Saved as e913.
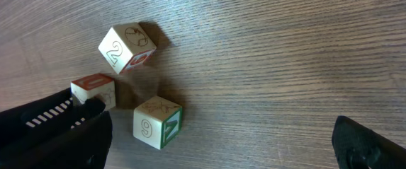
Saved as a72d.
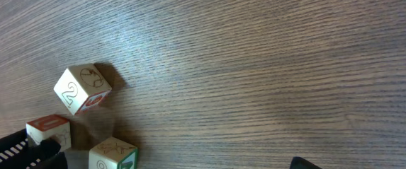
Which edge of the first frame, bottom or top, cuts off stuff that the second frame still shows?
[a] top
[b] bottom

a

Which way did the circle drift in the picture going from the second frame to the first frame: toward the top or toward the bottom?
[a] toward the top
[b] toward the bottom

a

